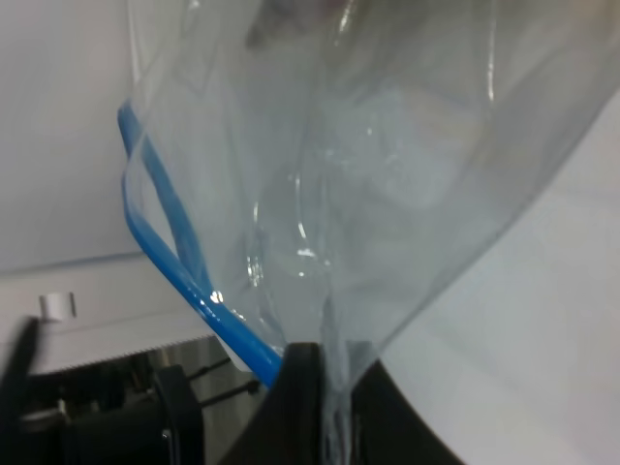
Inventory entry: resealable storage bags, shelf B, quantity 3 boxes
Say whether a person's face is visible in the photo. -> No, none is visible.
i need the depth for the bag seen at column 407, row 156
Use m. -> 0.272
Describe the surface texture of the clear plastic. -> Wrinkled and shiny
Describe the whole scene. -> A clear plastic bag with a blue edge is bunched together at the dark gripper near the bottom of the view. Behind it are pale, plain surfaces, with some dark equipment at the lower left.
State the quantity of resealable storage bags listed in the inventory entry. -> The listed quantity is 3 boxes.
